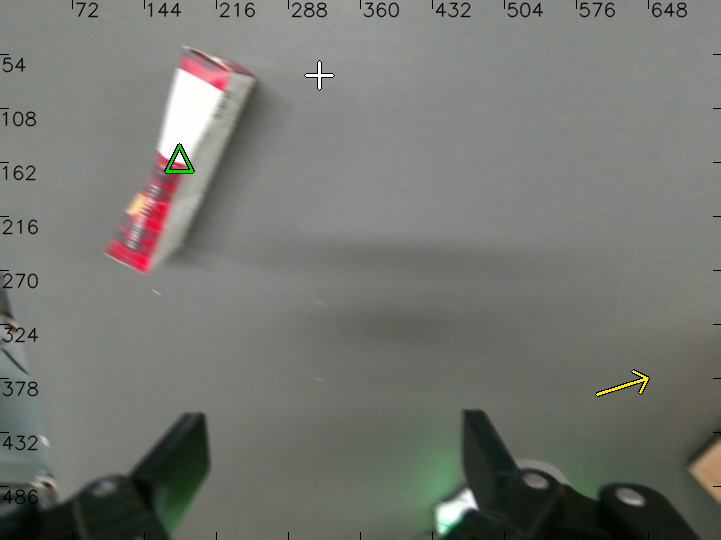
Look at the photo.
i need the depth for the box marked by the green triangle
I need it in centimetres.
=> 38.9 cm
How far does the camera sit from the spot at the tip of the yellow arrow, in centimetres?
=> 58.4 cm
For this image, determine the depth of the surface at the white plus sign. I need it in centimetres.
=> 45.7 cm
